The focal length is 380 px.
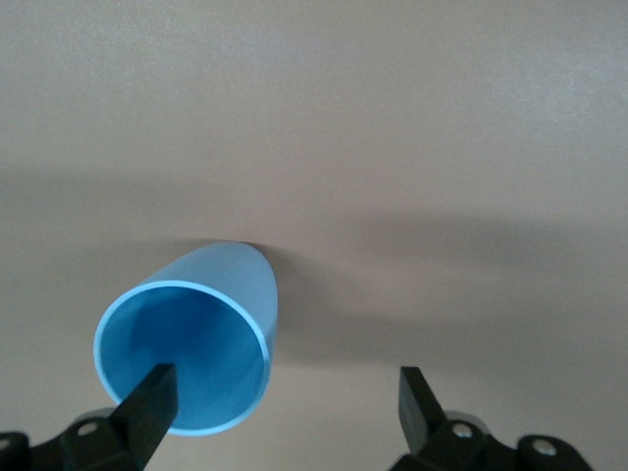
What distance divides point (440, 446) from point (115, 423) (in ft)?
0.305

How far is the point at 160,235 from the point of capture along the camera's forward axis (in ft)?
0.857

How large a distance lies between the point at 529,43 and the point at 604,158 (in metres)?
0.088

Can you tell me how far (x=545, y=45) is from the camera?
0.733 feet

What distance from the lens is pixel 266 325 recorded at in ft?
0.572

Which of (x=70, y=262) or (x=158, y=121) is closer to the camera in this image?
(x=158, y=121)

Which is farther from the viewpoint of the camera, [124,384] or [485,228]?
[485,228]

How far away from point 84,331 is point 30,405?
0.287 ft

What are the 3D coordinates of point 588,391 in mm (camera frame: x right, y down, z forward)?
(206, 117, 285)

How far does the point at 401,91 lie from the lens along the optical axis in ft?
0.762

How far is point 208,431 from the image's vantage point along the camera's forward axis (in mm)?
174

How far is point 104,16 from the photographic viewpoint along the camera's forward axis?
226 mm

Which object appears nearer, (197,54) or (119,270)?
(197,54)

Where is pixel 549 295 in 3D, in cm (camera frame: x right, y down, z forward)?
(16.4, 4.1, 26.6)

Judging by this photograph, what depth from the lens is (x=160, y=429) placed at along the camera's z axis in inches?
5.27

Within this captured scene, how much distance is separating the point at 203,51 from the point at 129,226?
0.125 m

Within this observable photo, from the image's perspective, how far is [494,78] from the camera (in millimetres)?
229
